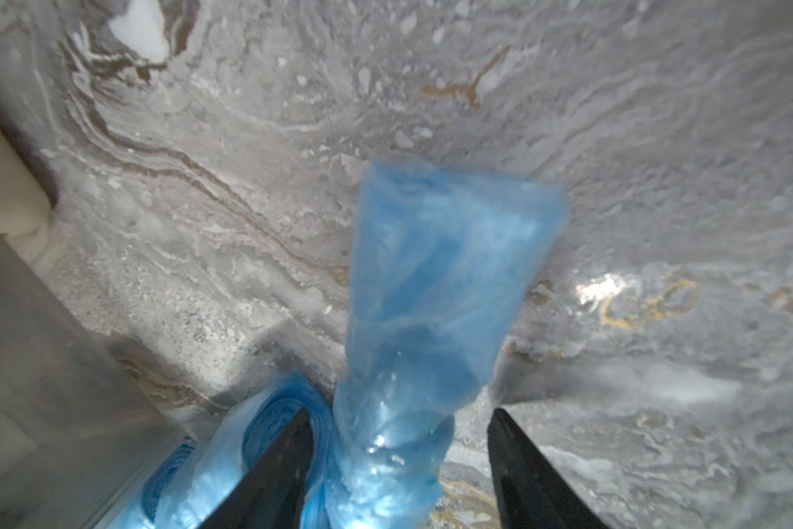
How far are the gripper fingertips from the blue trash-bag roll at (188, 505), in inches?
3.6 inches in a straight line.
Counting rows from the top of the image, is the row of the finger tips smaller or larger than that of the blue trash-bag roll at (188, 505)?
The row number is smaller for the finger tips.
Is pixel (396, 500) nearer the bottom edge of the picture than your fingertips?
Yes.
